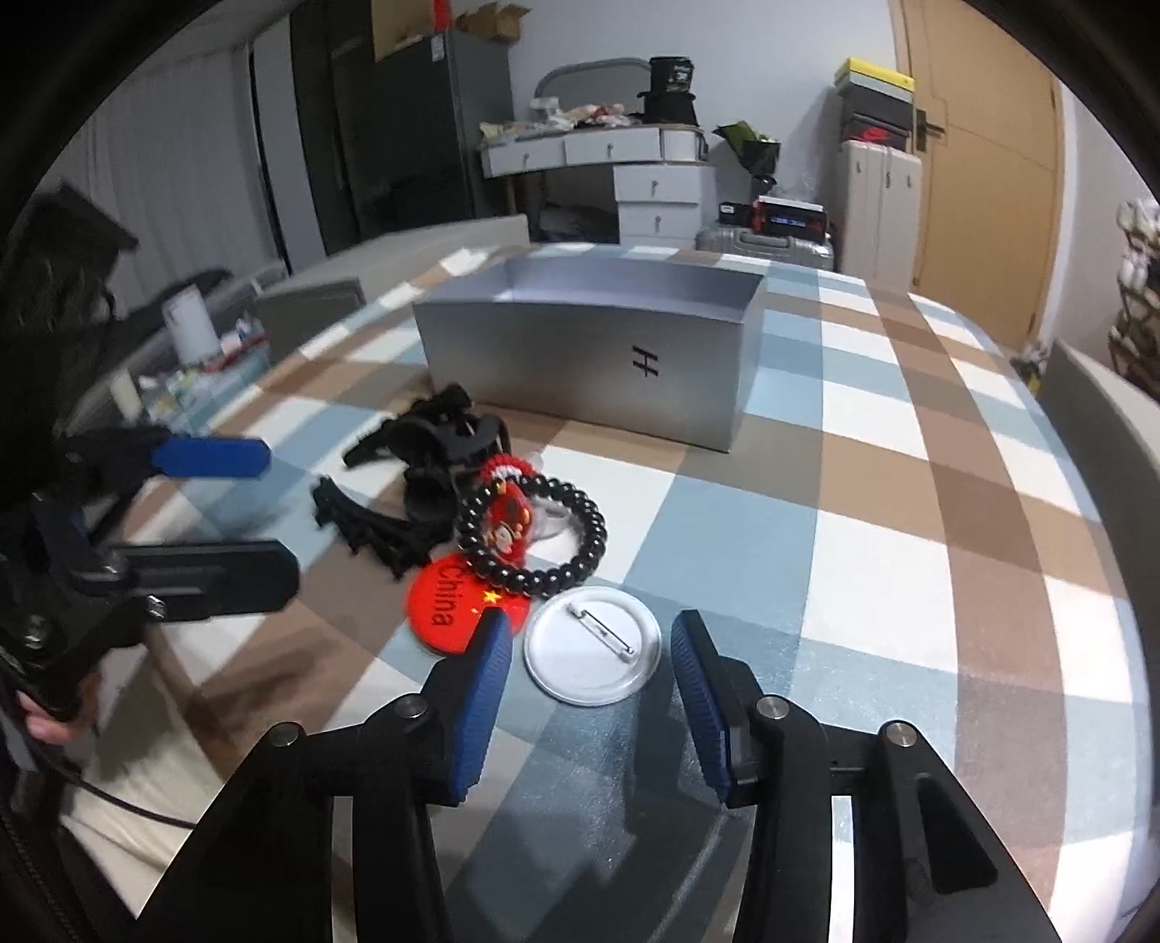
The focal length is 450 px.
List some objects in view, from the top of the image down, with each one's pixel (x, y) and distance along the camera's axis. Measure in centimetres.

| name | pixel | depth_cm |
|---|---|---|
| white drawer cabinet | [643, 143] | 125.5 |
| white drawer cabinet | [518, 157] | 145.5 |
| white drawer cabinet | [694, 183] | 132.5 |
| white suitcase | [876, 214] | 106.4 |
| white drawer cabinet | [671, 221] | 146.6 |
| gray suitcase | [736, 240] | 121.8 |
| gray open box | [666, 349] | 18.0 |
| black bead bracelet | [473, 507] | 15.6 |
| red round China badge | [446, 601] | 14.1 |
| white round pin badge | [591, 645] | 13.3 |

